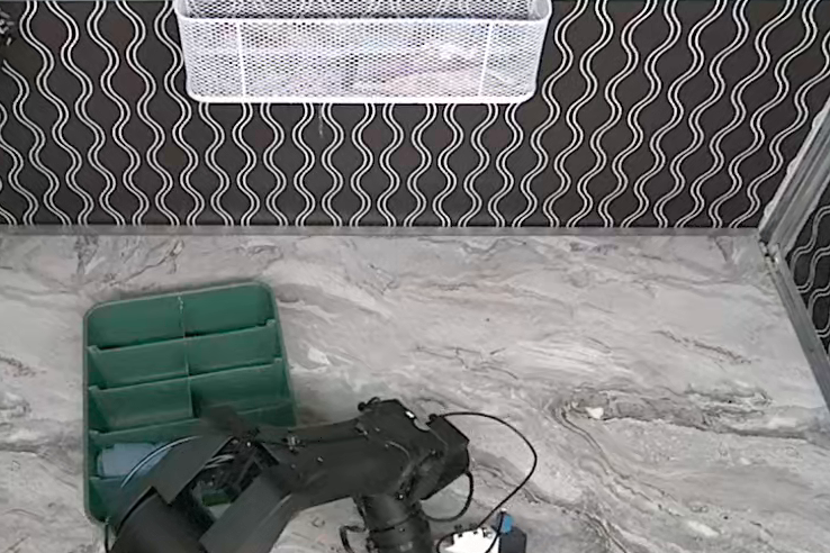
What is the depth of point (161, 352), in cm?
102.0
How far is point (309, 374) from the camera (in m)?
1.073
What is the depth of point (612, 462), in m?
0.998
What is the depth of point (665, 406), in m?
1.045
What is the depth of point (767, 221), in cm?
125.0
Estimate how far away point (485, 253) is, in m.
1.209
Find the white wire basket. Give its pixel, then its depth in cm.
(244, 41), 87.4 cm
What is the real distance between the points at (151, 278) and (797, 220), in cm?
93.3
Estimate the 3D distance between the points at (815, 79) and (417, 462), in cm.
76.6
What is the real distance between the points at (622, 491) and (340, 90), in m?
0.560
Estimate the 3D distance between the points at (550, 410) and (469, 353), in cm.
12.8
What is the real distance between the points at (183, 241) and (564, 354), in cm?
55.9
